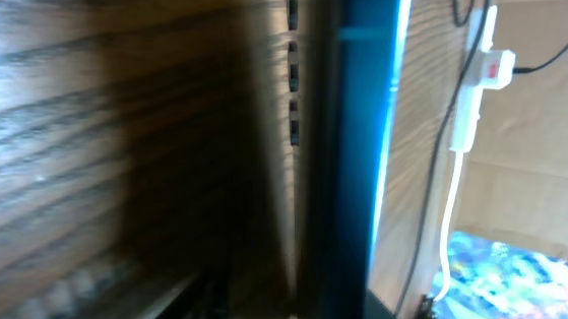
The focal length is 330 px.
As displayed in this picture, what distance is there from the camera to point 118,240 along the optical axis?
7.8 centimetres

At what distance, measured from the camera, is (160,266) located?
0.090 metres

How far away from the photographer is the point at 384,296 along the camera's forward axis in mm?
332

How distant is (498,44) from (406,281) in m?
0.667

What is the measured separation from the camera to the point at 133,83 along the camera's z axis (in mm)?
74

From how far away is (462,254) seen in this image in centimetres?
97.4

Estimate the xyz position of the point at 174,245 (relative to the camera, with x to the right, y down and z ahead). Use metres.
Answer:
(-0.031, 0.024, 0.092)

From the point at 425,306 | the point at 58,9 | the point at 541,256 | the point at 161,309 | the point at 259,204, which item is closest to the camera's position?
the point at 58,9

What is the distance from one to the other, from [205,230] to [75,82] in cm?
5.5

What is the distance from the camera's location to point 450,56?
0.372 m

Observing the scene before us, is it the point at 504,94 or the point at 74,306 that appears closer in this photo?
the point at 74,306

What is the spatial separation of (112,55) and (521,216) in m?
1.025

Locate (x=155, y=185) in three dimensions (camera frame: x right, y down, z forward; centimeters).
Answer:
(-3.3, 0.7, 8.4)

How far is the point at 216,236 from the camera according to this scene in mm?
106

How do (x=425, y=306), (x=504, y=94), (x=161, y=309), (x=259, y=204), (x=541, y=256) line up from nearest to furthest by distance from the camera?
(x=161, y=309) → (x=259, y=204) → (x=425, y=306) → (x=504, y=94) → (x=541, y=256)

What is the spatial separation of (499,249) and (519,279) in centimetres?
9.8

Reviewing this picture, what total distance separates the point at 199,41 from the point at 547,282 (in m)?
1.121

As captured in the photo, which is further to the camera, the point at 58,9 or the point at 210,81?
the point at 210,81

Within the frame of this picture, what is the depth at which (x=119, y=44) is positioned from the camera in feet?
0.230

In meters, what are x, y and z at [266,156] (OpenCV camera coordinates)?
(-0.006, -0.001, 0.120)

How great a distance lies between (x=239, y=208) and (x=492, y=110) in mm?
900

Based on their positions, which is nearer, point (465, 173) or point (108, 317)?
point (108, 317)

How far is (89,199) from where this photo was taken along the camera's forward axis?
7.1cm
